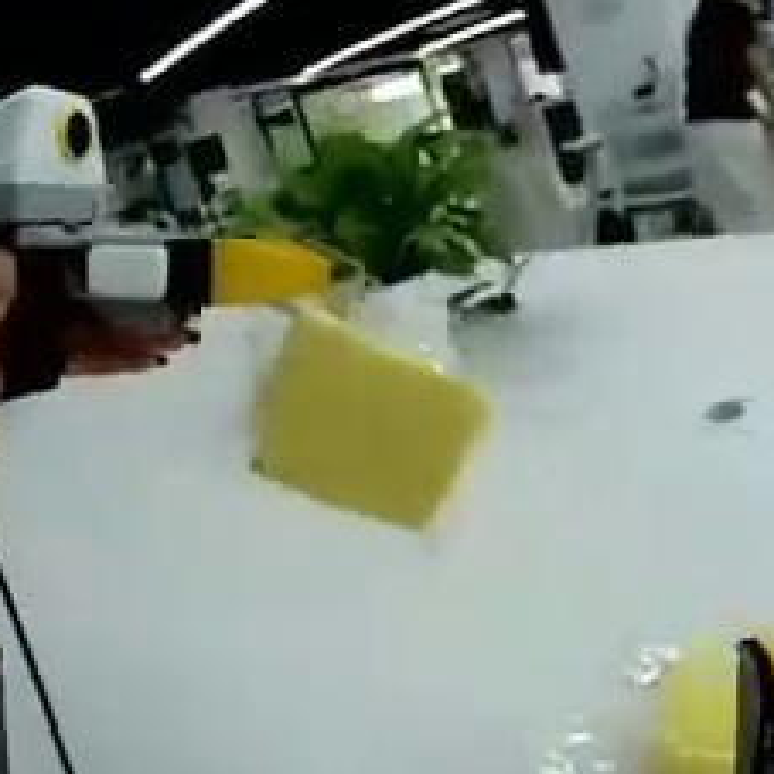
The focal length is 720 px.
Using screen coordinates where y increases downward, is the dy needed to move a cursor from the potted plant seen at x=383, y=199 to the yellow silicone block seen at x=366, y=424 positive or negative?
Positive.
Viewed upside down, would the potted plant seen at x=383, y=199 look higher in the photo than the yellow silicone block seen at x=366, y=424?
No.
